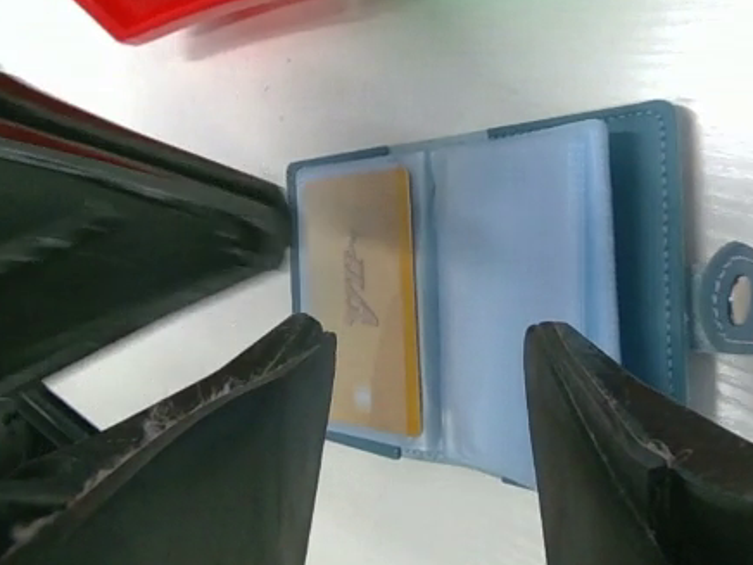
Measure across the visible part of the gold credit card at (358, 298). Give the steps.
True span ≈ 8.7 cm
Endpoints: (353, 175), (365, 425)
Apparent span = √((365 - 353)² + (425 - 175)²) = 250 px
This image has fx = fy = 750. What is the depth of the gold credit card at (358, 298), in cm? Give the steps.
Distance = focal length · true span / apparent span = 750 · 8.7 / 250 = 26.1 cm
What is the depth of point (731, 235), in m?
0.180
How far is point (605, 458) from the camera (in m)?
0.081
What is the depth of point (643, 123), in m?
0.188
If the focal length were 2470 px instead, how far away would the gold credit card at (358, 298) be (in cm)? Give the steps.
Distance = focal length · true span / apparent span = 2470 · 8.7 / 250 = 86.0 cm
